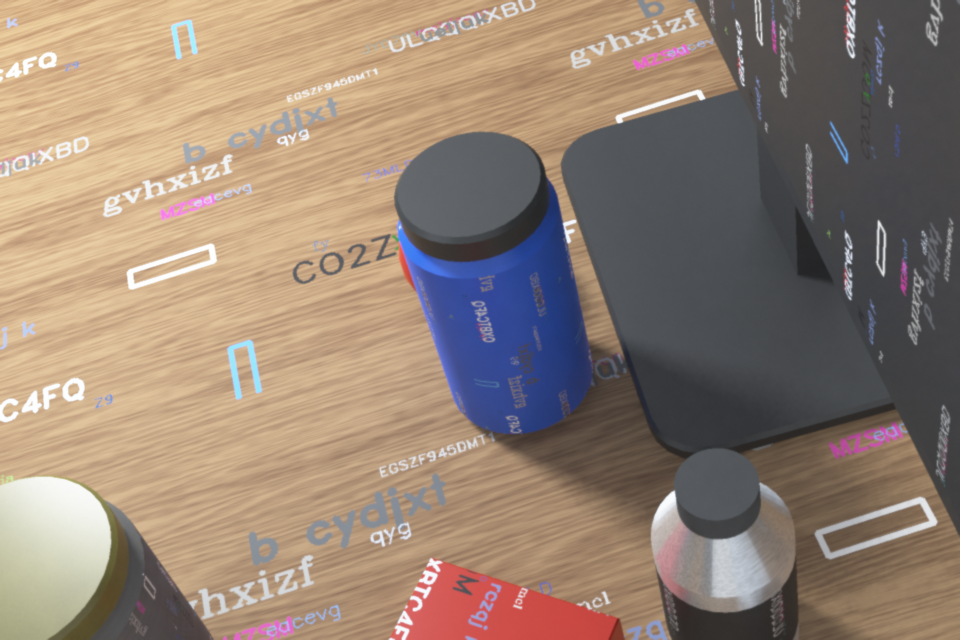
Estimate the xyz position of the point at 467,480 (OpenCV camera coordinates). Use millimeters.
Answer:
(-6, 74, 672)

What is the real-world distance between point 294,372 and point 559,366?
153 mm

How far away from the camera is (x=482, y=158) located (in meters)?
0.60

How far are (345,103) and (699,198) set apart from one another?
0.23 metres

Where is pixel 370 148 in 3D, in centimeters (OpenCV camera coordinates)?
(-6.2, -9.7, 82.6)

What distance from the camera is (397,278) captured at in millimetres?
760

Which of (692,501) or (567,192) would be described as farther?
(567,192)

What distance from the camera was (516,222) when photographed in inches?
22.83

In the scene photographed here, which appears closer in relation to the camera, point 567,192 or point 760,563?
point 760,563

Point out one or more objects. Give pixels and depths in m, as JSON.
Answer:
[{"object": "bottle", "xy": [725, 553], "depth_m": 0.518}]

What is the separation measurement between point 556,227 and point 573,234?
15.4 cm

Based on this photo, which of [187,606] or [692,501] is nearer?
[692,501]

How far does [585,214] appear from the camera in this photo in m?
0.75

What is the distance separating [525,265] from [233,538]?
19.9cm

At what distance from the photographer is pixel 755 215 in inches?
28.63

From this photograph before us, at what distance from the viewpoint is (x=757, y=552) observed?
0.52 meters

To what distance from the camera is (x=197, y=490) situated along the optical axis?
697mm

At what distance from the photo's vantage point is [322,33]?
0.90 meters
